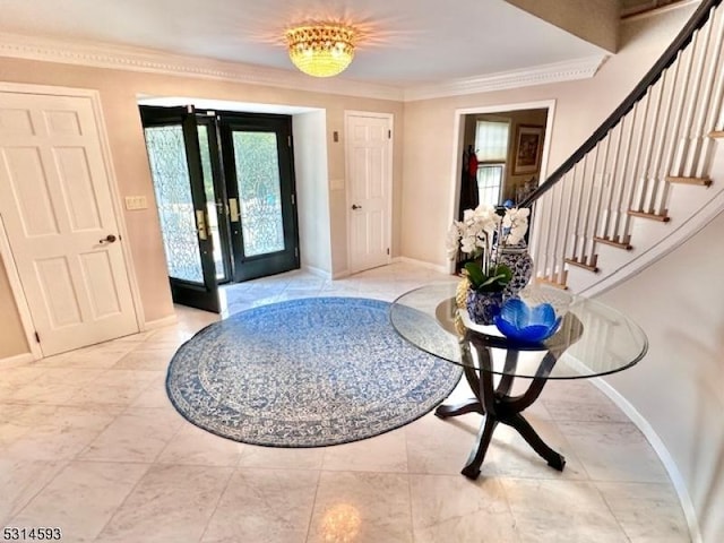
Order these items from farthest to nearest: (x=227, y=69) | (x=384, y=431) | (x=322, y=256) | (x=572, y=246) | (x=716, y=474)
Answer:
(x=322, y=256) > (x=227, y=69) > (x=572, y=246) > (x=384, y=431) > (x=716, y=474)

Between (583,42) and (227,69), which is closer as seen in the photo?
(583,42)

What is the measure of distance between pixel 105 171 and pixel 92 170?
0.09 meters

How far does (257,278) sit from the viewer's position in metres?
4.81

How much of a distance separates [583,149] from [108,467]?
334cm

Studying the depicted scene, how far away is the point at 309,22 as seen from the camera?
2.25m

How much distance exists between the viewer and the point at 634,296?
2346mm

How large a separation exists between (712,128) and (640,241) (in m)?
0.60

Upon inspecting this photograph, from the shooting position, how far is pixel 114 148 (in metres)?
2.91

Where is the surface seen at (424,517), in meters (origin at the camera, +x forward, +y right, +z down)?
(1.61, 0.27, 1.07)

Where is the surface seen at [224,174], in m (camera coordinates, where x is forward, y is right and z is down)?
(4.27, -1.59, -1.12)

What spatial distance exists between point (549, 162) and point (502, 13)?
74.9 inches

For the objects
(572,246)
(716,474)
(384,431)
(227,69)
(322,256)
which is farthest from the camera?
(322,256)

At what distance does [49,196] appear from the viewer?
8.93ft

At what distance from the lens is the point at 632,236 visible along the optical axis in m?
2.06

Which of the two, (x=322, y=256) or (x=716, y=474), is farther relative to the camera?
(x=322, y=256)

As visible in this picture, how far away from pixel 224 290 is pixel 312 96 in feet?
7.95

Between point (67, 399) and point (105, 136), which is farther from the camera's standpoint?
point (105, 136)

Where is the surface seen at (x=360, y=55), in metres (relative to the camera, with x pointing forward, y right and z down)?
(3.00, -0.01, -1.75)

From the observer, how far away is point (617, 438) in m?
2.06

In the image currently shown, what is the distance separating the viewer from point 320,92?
4016 mm

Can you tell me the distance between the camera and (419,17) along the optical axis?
2.17 metres

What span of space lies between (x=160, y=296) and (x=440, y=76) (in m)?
3.54
